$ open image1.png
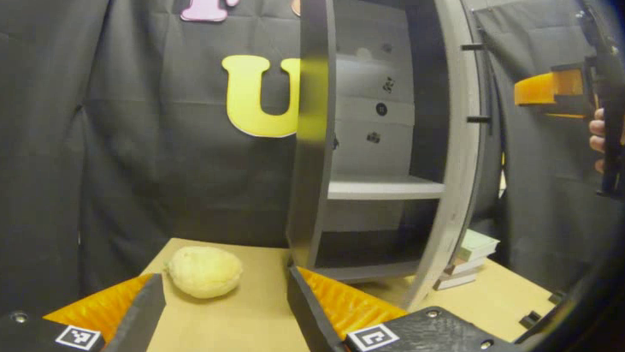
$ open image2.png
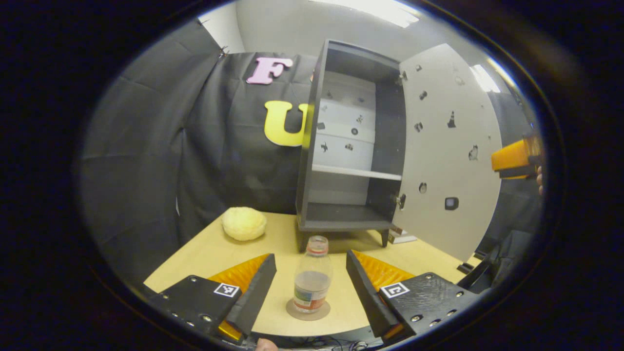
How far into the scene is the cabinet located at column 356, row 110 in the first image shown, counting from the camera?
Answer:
roughly 783 millimetres
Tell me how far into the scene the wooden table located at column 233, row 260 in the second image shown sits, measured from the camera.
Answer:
roughly 379 millimetres
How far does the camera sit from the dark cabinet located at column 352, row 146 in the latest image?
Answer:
roughly 752 millimetres
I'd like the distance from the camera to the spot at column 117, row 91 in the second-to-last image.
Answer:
roughly 704 millimetres
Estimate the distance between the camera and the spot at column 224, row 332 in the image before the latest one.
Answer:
roughly 465 millimetres
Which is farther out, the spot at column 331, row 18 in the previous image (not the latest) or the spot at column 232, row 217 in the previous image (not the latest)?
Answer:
the spot at column 232, row 217 in the previous image (not the latest)
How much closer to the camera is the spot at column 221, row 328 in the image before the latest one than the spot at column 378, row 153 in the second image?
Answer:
238 millimetres
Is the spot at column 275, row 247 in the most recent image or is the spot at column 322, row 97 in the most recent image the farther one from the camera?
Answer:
the spot at column 322, row 97 in the most recent image
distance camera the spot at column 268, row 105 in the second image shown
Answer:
roughly 803 millimetres
